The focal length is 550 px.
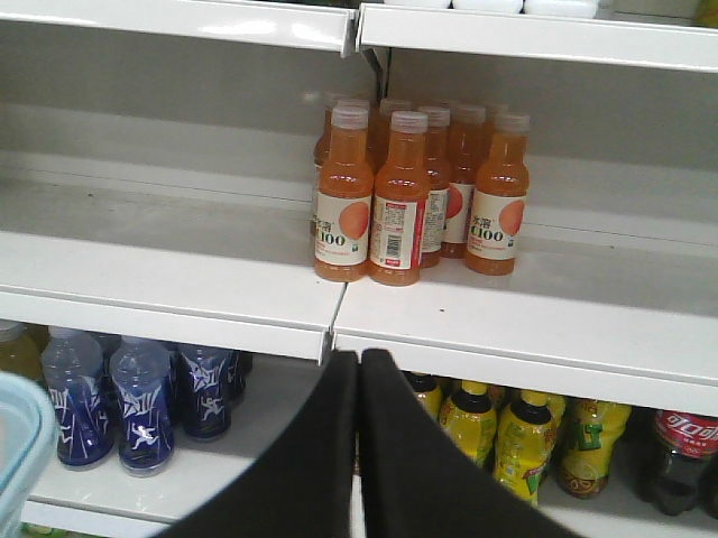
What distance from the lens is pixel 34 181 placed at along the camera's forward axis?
2.986 ft

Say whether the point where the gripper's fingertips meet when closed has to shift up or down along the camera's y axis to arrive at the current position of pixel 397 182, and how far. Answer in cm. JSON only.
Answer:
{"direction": "up", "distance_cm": 10.8}

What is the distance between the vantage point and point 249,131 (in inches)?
33.22

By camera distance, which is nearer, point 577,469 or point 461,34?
point 461,34

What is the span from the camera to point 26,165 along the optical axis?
907 mm

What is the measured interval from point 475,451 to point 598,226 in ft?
1.251

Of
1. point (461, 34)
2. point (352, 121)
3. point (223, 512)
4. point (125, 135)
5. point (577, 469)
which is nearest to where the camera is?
point (223, 512)

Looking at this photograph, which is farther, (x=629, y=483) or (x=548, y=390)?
(x=629, y=483)

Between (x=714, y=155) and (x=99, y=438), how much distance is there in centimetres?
91.5

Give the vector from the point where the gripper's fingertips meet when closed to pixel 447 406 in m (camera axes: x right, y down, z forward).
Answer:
(0.109, 0.157, 0.556)

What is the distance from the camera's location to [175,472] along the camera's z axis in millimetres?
756

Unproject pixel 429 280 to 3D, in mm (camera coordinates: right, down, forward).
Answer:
(87, 34, 673)

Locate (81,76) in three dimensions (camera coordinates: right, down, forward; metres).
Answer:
(-0.417, -0.267, 0.847)

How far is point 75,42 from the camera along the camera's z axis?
827 mm

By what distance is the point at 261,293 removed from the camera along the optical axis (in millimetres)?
616

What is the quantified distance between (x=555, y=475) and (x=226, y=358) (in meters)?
0.489

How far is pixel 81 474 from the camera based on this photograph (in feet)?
2.433

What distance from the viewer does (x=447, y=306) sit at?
61.8cm

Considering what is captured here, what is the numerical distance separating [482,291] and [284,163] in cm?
37.6

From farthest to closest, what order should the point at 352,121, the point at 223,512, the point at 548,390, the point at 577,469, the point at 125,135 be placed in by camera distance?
the point at 125,135, the point at 577,469, the point at 352,121, the point at 548,390, the point at 223,512

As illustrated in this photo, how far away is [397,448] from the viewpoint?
0.079 meters

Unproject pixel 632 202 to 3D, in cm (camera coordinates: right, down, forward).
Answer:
(39.5, -7.2, 80.2)

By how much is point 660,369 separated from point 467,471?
0.539 metres

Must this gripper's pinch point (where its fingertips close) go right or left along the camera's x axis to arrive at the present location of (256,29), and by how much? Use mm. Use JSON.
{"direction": "left", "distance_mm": 81}

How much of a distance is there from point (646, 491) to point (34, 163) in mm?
1037

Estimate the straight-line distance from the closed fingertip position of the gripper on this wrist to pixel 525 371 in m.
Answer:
0.453

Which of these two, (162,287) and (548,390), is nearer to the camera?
(548,390)
